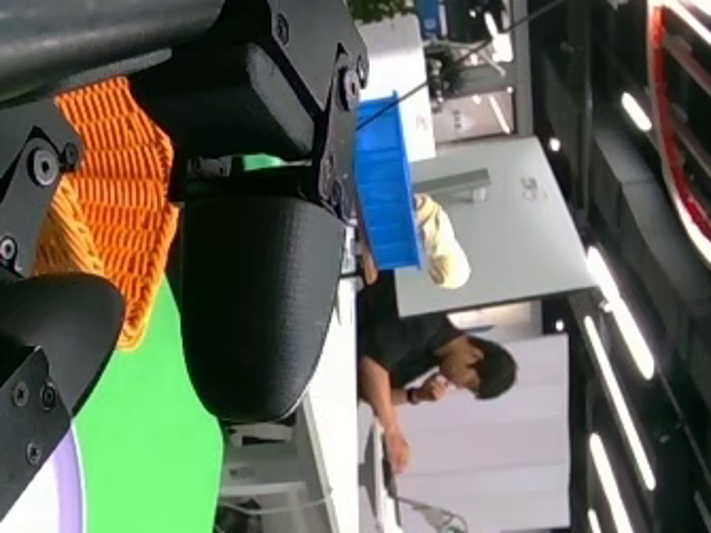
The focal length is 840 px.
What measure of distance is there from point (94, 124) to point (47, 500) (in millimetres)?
264

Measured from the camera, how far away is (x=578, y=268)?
1580 millimetres

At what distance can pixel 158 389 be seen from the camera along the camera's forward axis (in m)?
0.78

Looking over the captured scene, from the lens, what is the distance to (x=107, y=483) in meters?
0.64

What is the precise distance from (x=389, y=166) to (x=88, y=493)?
32.63 inches

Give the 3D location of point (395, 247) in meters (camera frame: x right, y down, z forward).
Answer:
(0.062, -0.031, 1.368)

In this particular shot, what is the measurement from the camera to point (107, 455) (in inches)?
25.29

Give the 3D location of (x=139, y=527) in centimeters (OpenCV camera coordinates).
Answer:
(-18.3, 22.2, 69.5)

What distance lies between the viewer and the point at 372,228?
1.37 meters

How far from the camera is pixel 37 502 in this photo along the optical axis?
48.7cm

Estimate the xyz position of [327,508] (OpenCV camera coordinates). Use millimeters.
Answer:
(-60, 505, 1761)

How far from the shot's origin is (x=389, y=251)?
1.38 metres

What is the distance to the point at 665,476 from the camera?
5028mm

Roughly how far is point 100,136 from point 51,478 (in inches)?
9.66

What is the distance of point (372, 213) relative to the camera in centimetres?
136.1
